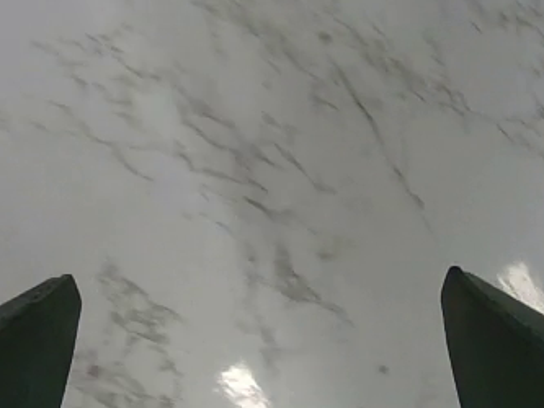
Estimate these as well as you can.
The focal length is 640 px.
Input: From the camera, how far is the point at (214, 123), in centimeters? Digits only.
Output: 32.5
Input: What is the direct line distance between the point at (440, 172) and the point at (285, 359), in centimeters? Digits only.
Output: 11.9
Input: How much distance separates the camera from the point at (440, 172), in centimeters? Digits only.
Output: 31.2
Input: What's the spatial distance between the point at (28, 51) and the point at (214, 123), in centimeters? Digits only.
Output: 10.9
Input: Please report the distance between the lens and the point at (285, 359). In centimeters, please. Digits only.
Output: 31.6
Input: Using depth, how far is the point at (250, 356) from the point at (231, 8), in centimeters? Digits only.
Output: 17.6
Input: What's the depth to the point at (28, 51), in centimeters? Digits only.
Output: 33.8
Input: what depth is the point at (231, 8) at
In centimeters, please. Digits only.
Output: 32.7
